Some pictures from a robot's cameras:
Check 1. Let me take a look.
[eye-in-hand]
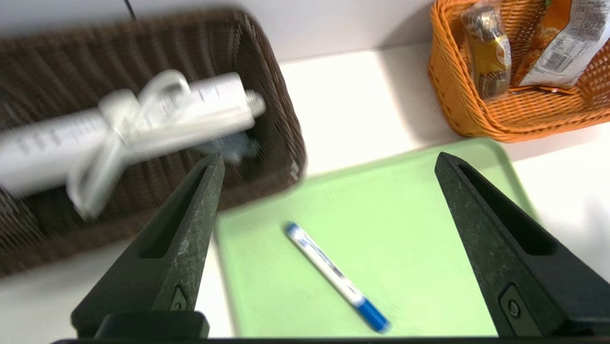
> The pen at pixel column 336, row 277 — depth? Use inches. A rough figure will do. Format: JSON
{"estimate_in": 13}
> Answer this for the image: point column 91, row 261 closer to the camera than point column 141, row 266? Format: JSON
{"estimate": false}
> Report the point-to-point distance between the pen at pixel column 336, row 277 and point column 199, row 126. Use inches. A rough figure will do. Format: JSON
{"estimate_in": 8}
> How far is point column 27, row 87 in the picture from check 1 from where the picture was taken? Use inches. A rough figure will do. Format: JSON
{"estimate_in": 12}
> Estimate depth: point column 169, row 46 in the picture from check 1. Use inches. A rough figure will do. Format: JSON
{"estimate_in": 12}
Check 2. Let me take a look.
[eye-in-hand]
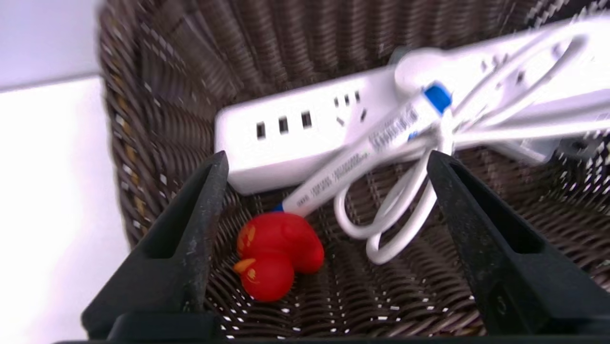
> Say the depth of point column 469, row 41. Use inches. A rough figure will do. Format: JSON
{"estimate_in": 9}
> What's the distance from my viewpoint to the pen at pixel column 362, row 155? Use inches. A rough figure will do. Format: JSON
{"estimate_in": 6}
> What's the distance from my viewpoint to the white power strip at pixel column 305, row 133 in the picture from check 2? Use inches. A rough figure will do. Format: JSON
{"estimate_in": 7}
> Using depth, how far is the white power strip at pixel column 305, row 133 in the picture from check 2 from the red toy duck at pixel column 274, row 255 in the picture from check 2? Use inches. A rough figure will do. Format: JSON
{"estimate_in": 3}
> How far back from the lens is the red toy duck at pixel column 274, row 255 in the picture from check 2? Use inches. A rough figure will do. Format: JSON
{"estimate_in": 6}
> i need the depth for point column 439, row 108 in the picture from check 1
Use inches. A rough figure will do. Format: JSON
{"estimate_in": 17}
